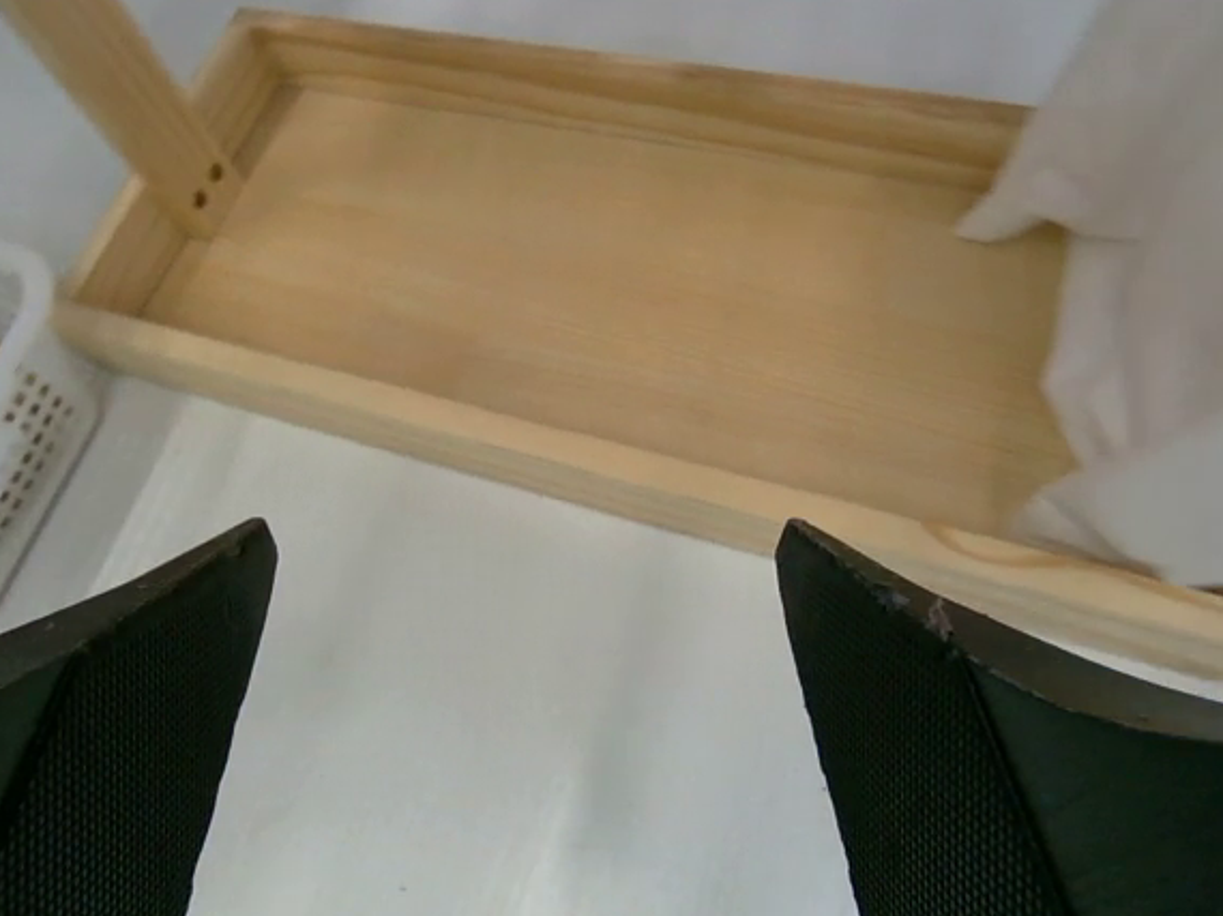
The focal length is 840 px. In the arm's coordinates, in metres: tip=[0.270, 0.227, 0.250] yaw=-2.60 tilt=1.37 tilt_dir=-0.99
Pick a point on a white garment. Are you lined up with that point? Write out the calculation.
White garment: pixel (1123, 161)
Spot straight below the gripper: (622, 730)
Offset right in the image ≈ 0.219 m
Offset up in the image ≈ 0.199 m
Image right, in the arm's axes = (cos(yaw), sin(yaw)) = (cos(-2.60), sin(-2.60)) = (-0.857, -0.516)
Image up, in the arm's axes = (-sin(yaw), cos(yaw)) = (0.516, -0.857)
Move = offset right × image right + offset up × image up = 0.219 × (-0.857, -0.516) + 0.199 × (0.516, -0.857) = (-0.085, -0.284) m
Target = tip + move = (0.270, 0.227) + (-0.085, -0.284) = (0.185, -0.057) m
Distance to move = √((-0.085)² + (-0.284)²) = 0.296 m
Lined up (within 0.02 m)? 0.296 ≥ 0.02, so no
